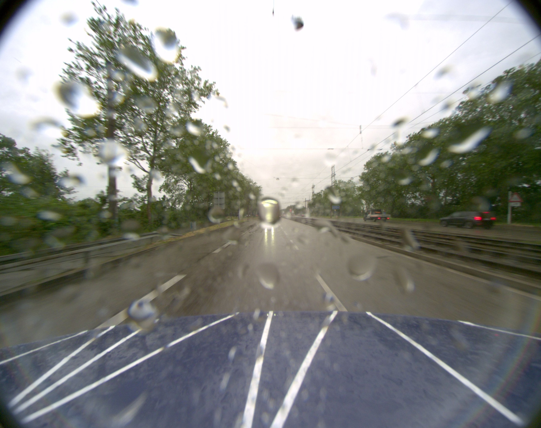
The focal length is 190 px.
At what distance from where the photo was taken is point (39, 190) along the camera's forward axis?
16742 mm

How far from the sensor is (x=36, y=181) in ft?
48.3

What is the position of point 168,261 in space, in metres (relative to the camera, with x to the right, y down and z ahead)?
(-3.81, 1.70, 7.06)

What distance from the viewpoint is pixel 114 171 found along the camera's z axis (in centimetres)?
1263

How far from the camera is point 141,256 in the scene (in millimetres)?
8239

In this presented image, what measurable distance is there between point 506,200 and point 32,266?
39.5 metres

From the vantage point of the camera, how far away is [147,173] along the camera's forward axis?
17.0m

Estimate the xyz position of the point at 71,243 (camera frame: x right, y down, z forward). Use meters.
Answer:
(-9.75, 1.34, 9.25)

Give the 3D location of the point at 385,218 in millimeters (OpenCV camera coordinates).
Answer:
(19320, 342, 32181)

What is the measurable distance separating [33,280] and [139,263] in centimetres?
241

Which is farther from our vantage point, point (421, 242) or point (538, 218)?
point (538, 218)

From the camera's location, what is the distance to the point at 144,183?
17.0 meters

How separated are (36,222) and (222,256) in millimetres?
8926

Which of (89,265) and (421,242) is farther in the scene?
(421,242)

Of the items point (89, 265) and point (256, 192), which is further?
point (256, 192)

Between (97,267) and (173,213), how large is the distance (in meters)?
18.3

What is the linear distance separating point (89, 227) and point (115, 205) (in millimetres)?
2116

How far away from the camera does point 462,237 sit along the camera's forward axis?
32.7ft

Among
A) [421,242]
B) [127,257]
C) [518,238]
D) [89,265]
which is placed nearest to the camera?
[89,265]

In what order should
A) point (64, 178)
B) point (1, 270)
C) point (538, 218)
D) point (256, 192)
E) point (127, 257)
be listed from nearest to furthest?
point (1, 270), point (127, 257), point (64, 178), point (538, 218), point (256, 192)

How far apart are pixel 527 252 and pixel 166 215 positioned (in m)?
24.3

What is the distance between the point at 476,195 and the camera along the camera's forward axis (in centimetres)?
2627

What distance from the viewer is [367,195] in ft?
154
